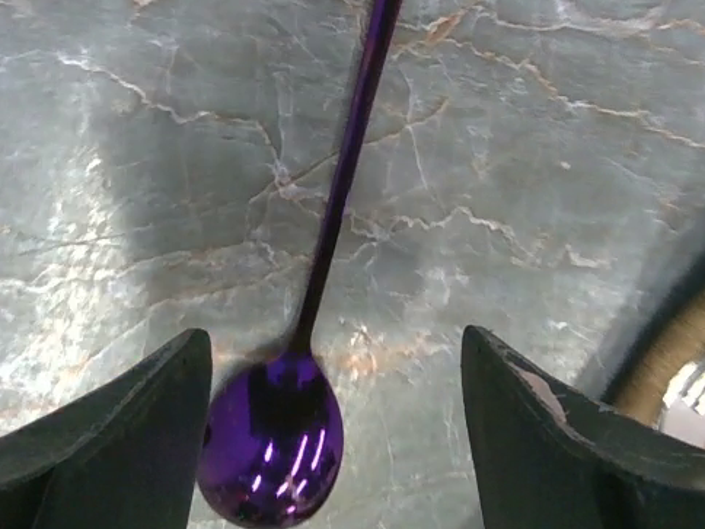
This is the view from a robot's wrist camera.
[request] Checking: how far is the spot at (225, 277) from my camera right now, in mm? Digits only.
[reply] 159
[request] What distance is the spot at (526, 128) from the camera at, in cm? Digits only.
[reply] 16.3
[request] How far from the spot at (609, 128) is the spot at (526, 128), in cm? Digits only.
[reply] 2.4
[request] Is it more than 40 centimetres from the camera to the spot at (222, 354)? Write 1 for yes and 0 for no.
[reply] 0
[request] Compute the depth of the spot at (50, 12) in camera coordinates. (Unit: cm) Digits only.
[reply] 13.4
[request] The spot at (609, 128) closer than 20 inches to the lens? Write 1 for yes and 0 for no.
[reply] 1
